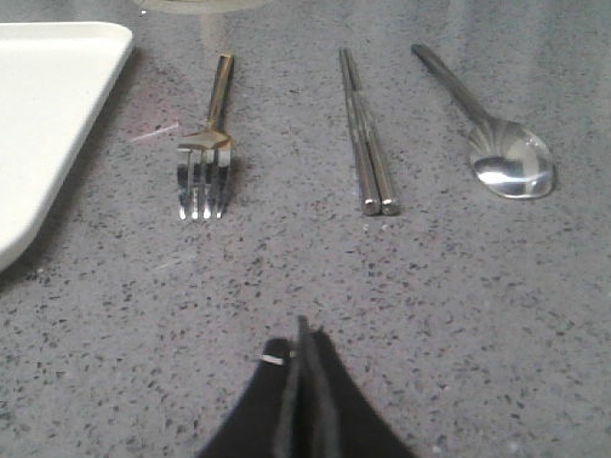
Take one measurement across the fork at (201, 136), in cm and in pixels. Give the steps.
Actual size ≈ 1.9 cm
Opposite edges: (186, 136), (229, 136)
Apparent size = 229 − 186 = 43 px
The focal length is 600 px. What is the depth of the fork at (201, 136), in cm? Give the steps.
Distance from the camera = focal length × actual size ÷ apparent size = 600 × 1.9 ÷ 43 = 26.5 cm
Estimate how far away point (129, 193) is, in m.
0.26
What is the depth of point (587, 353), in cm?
18.0
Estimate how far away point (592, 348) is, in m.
0.18
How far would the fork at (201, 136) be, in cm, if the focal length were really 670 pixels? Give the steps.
Distance from the camera = focal length × actual size ÷ apparent size = 670 × 1.9 ÷ 43 = 29.6 cm
